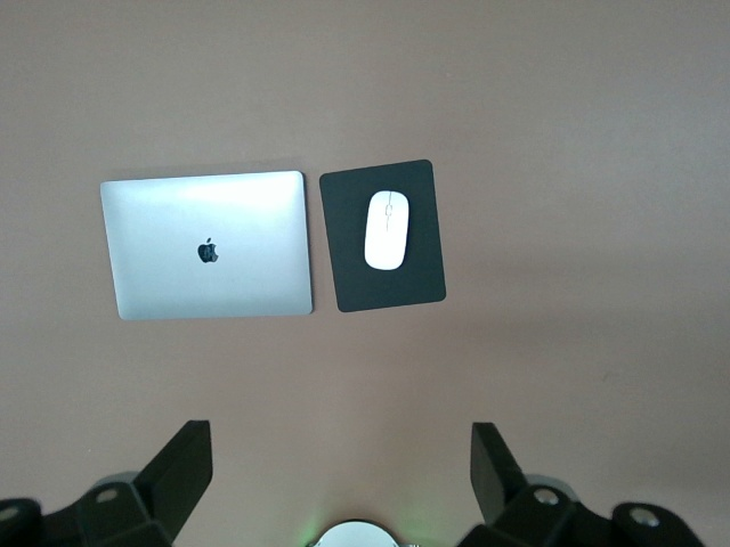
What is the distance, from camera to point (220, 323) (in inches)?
26.89

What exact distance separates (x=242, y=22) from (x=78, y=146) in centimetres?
30.2

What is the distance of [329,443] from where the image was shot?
28.02 inches

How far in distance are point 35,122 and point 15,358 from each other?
37.3 cm

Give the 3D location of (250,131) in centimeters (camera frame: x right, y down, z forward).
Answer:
(-17.0, -21.1, 63.2)

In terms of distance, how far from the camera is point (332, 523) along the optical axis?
73.7 cm

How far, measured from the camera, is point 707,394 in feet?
2.207

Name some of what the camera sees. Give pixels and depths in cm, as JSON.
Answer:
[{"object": "laptop", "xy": [207, 244], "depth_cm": 65.6}, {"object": "mouse", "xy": [388, 228], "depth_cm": 62.7}]

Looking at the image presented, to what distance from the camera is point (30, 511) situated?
97mm

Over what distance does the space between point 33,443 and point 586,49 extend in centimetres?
104.8

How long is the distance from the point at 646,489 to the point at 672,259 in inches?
14.69

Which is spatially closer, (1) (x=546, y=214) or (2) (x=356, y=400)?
(1) (x=546, y=214)

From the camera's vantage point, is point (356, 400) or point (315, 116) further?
point (356, 400)

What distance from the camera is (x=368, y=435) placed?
0.707 metres

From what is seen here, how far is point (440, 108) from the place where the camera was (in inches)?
24.29

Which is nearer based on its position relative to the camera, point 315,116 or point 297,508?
point 315,116

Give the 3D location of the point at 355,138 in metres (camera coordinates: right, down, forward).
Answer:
(-0.019, -0.199, 0.628)

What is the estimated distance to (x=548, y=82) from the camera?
605mm
